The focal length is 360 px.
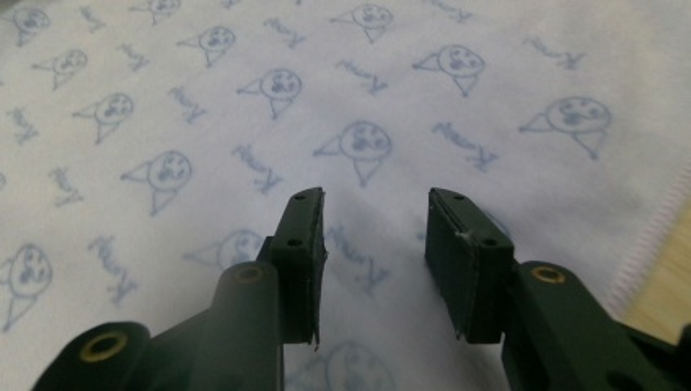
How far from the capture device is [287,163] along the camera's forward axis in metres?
0.157

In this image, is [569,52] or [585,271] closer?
[585,271]

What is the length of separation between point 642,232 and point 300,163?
129 millimetres

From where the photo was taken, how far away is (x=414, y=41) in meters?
0.180

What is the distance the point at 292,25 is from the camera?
0.200 m

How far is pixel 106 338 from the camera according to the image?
0.186 feet

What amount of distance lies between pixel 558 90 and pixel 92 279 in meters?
0.212

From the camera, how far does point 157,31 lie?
215 mm

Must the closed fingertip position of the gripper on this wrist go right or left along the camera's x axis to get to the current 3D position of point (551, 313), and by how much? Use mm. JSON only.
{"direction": "right", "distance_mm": 25}

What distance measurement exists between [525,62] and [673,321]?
0.117 metres

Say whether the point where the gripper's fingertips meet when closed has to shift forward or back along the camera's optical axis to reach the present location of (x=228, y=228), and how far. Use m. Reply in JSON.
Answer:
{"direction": "forward", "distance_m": 0.028}

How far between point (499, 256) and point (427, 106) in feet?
0.347

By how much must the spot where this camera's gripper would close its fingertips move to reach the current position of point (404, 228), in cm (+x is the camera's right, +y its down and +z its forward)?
(1.4, 0.6, 2.3)

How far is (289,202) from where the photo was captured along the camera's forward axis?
9.5 centimetres

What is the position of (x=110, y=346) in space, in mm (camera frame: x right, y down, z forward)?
(-38, 24, 57)

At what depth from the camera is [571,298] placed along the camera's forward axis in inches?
2.37

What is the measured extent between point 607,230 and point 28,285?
225 mm

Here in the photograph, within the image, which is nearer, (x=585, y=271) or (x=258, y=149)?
(x=585, y=271)

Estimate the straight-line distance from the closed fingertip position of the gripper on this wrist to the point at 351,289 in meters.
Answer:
0.032

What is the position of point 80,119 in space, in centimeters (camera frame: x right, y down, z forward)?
(-14.1, -4.0, 18.7)

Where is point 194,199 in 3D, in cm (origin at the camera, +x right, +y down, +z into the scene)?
(-6.4, 0.2, 15.1)

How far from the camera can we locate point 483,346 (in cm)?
9.3

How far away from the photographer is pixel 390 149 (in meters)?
0.152

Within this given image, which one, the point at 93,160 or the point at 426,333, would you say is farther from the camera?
the point at 93,160

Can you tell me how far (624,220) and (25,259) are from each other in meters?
0.238
